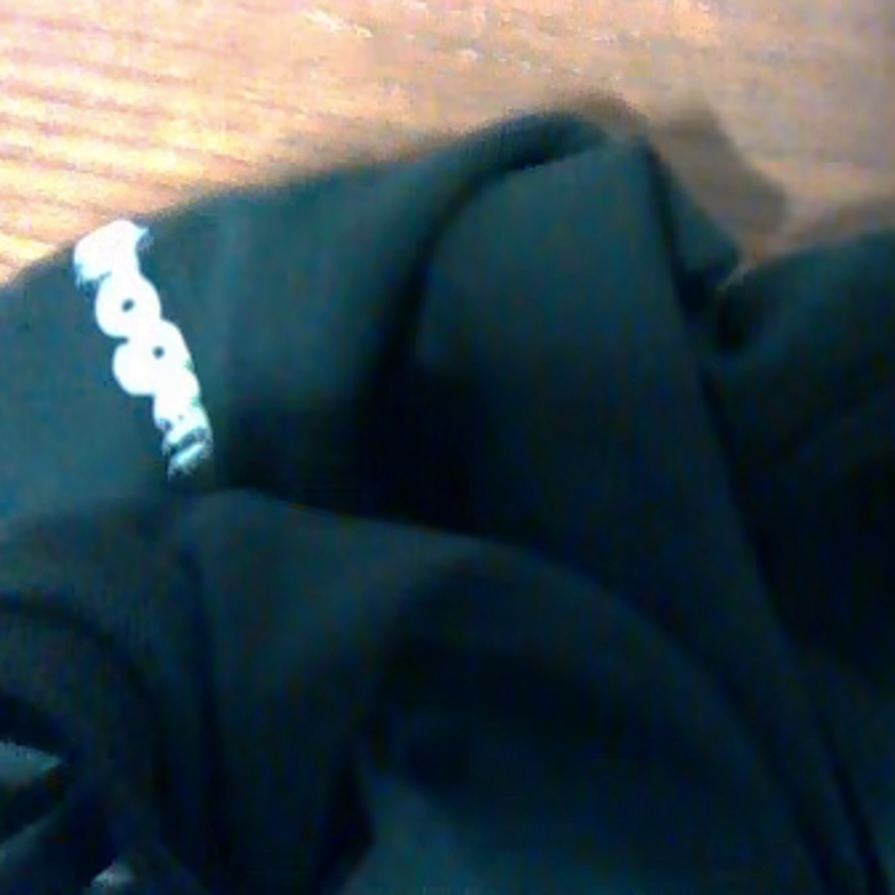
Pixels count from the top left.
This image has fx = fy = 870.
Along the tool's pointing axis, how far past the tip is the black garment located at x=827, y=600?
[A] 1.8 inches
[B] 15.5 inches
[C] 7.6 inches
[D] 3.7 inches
A
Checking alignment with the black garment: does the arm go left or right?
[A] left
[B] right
B
